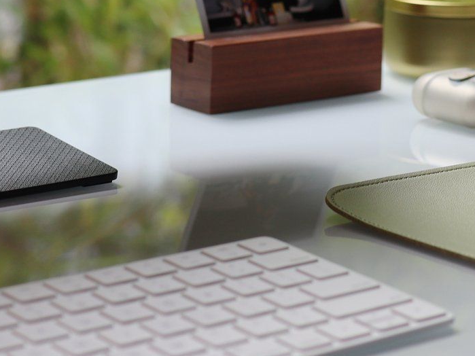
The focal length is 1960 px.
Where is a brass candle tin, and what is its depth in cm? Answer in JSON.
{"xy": [448, 28], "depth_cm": 113.0}
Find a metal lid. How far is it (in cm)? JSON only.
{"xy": [448, 1], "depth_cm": 113.9}
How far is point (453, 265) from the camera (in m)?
0.820
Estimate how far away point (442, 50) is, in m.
1.133
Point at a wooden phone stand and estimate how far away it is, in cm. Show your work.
Pixel: (274, 66)
Endpoints: (171, 79), (380, 55)
Size in the image = √((380 − 171)² + (79 − 55)²) = 210 px
Real size ≈ 11.6 cm
Depth = focal length × real size / size in the image = 1960 × 11.6 / 210 = 108.3 cm
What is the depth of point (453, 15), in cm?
112.7
